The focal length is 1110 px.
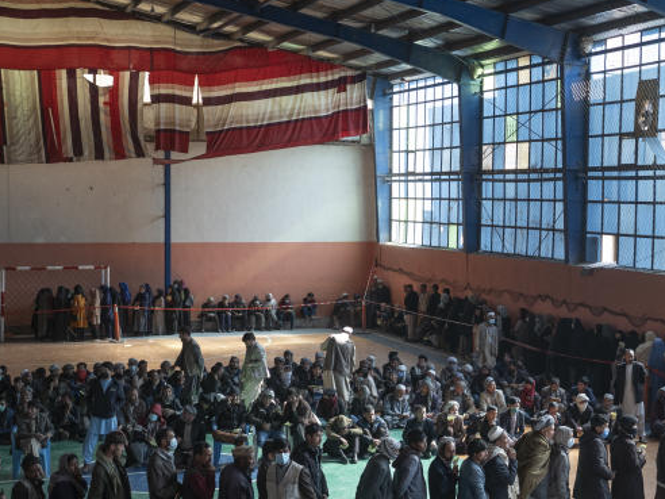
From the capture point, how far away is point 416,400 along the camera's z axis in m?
17.6

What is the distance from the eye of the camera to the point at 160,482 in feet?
33.8

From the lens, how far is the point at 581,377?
67.9ft

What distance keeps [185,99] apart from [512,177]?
9.11m

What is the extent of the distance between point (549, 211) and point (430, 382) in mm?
7666

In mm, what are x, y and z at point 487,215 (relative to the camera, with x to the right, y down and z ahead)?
(3836, -841, 27279)

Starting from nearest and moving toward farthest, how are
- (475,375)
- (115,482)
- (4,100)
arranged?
1. (115,482)
2. (475,375)
3. (4,100)

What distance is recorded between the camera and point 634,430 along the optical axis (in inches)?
443

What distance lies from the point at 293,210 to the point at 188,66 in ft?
16.9

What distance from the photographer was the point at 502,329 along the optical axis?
81.1 feet

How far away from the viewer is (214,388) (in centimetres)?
1776

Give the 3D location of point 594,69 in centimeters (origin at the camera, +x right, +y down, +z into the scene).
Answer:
(530, -365, 2225)

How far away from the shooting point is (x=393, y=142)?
3247 cm

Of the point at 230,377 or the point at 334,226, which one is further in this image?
the point at 334,226

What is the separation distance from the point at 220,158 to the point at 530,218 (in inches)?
405

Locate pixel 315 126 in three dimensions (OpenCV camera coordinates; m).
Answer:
(-0.44, -3.35, 30.60)

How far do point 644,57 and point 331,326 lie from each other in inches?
566

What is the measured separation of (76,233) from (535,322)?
532 inches

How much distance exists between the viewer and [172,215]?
3143 cm

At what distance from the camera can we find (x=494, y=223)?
1060 inches

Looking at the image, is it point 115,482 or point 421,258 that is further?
point 421,258

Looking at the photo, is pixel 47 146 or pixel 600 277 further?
pixel 47 146

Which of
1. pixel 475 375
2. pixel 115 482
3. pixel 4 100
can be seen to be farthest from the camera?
pixel 4 100
